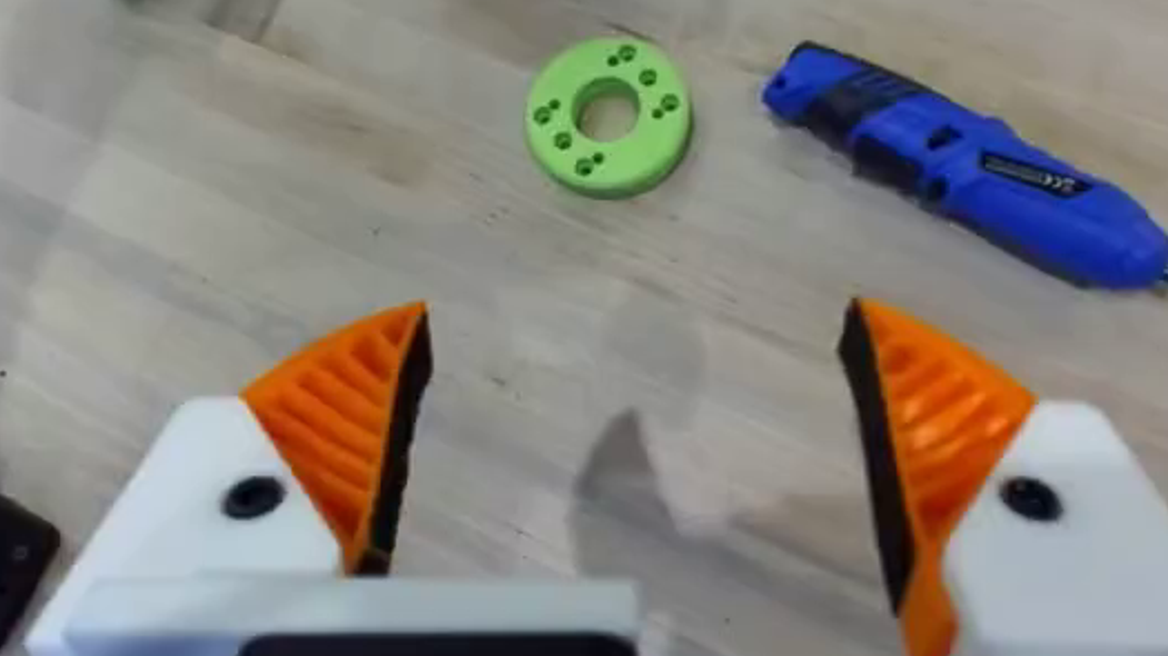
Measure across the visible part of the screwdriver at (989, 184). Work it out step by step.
Physical size ~ 4.9 cm
Opposite edges: (968, 227), (1016, 134)
Size in pixels = sqrt((1016 - 968)**2 + (227 - 134)**2) = 105 px
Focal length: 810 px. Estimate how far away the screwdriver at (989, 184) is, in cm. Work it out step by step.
Distance from the camera = focal length * physical size / size in pixels = 810 * 4.9 / 105 = 37.8 cm
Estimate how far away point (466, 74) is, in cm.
47.4
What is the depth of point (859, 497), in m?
0.397
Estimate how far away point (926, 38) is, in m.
0.449
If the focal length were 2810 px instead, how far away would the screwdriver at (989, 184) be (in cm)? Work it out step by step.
Distance from the camera = focal length * physical size / size in pixels = 2810 * 4.9 / 105 = 131.1 cm
